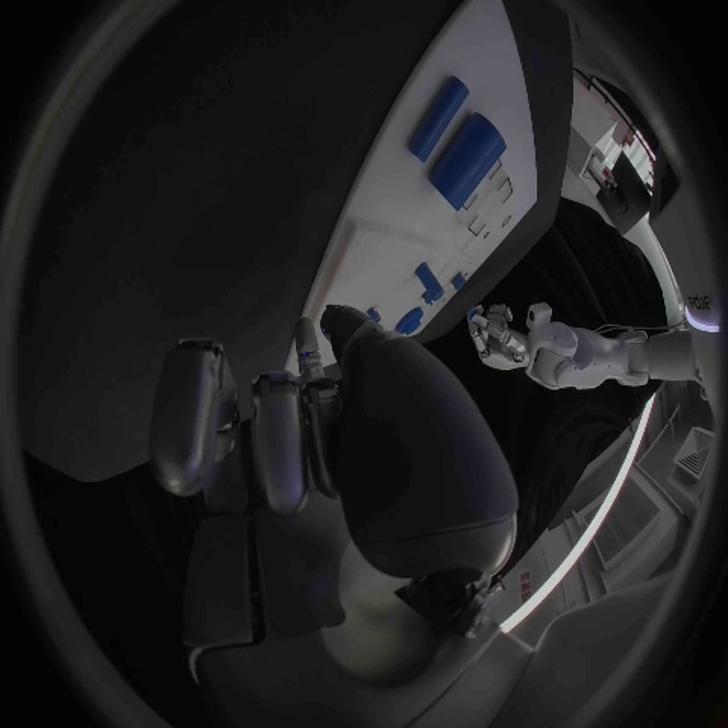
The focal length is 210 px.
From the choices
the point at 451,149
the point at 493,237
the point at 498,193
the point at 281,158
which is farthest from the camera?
the point at 493,237

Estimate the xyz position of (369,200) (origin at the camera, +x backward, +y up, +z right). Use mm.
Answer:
(-121, 86, 7)

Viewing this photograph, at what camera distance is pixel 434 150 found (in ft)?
0.35

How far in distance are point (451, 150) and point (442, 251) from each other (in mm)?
128

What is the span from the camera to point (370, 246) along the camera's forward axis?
14.4 centimetres

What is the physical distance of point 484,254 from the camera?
32.6cm

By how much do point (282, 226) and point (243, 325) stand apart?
7.4cm

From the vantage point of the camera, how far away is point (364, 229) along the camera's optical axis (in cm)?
12.7

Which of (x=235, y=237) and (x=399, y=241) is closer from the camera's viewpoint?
(x=235, y=237)

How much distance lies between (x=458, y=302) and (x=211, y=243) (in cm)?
56.1

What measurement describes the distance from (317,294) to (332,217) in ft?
0.18

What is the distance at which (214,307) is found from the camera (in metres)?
0.12

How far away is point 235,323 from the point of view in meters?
0.14

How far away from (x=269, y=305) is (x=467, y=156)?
0.17 m

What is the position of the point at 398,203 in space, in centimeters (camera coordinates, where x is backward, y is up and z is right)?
(-13.5, 9.5, 3.0)

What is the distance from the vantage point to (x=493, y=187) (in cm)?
14.7

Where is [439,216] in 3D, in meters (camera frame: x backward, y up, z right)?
(-0.170, 0.113, 0.078)

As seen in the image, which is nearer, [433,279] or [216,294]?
[216,294]

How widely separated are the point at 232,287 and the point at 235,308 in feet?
0.06

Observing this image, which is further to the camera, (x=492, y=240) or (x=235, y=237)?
(x=492, y=240)

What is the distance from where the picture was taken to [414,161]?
0.11 meters

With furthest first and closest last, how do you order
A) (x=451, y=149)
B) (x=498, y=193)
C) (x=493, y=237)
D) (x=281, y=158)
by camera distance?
1. (x=493, y=237)
2. (x=498, y=193)
3. (x=451, y=149)
4. (x=281, y=158)

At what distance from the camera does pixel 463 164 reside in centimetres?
10.3
